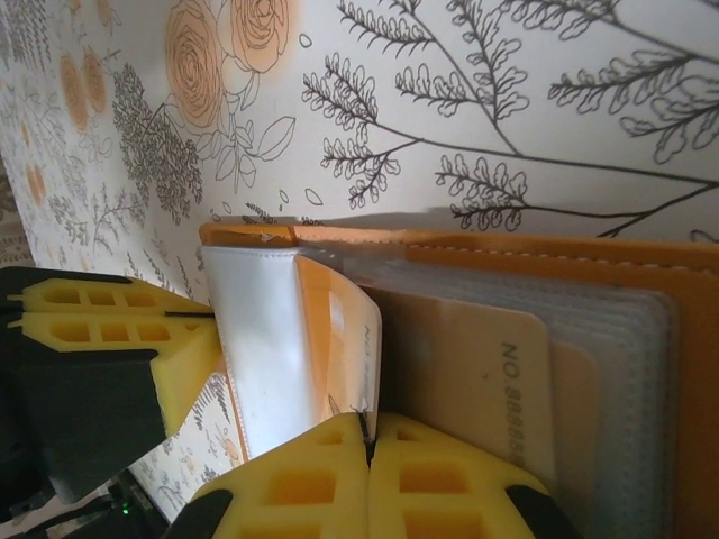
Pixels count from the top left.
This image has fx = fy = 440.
Depth reading at the surface at column 45, row 45? No need to be exact.
25 centimeters
From the camera, how far is the surface at column 537, row 19? No need to be exact.
7 centimeters
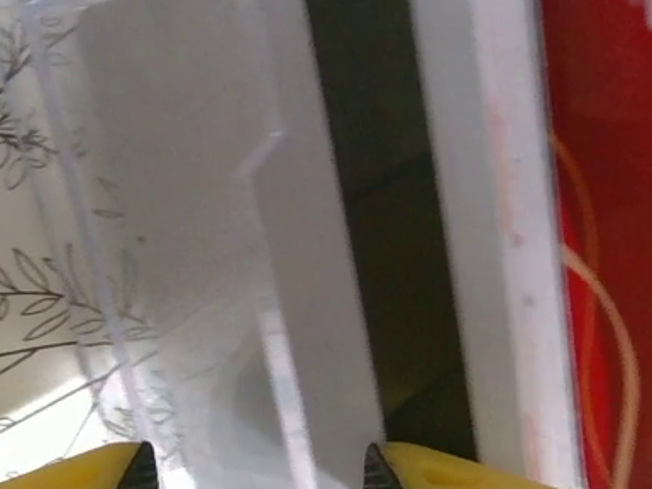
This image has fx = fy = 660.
Depth reading at the surface at column 116, row 335? No need to be exact.
11 centimeters
From the camera, how far is the surface at column 414, row 7? No need to be exact.
7 centimeters
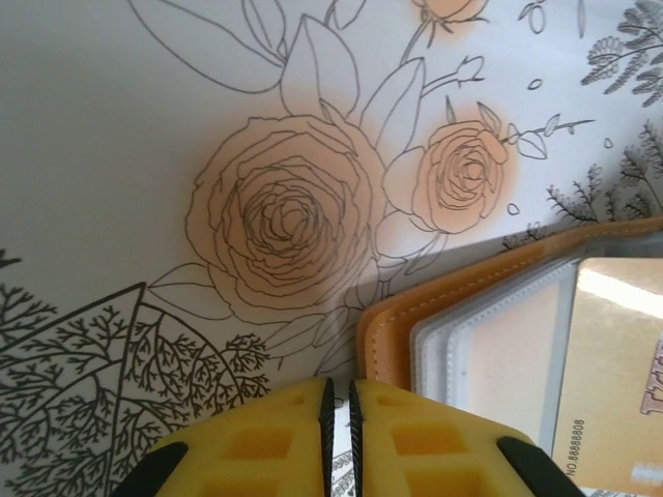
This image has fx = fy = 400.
Depth reading at the surface at column 203, row 400? No need to be exact.
8 centimeters
From the camera, how far is the surface at column 38, row 463? No need to be exact.
7 centimeters
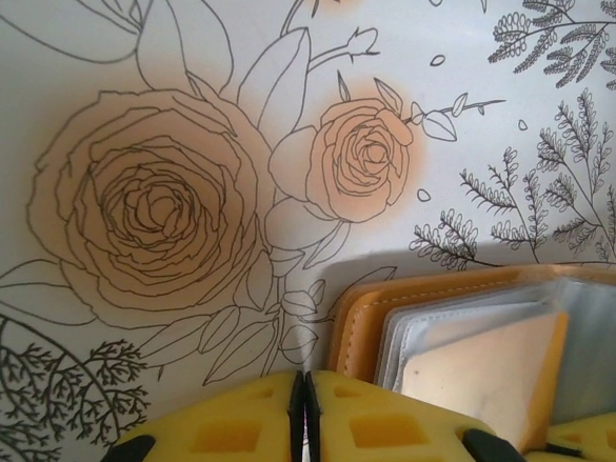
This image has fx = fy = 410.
Depth reading at the surface at column 440, row 2? No need to be exact.
9 centimeters
From the camera, how far is the surface at column 56, row 113? No need to be exact.
6 centimeters
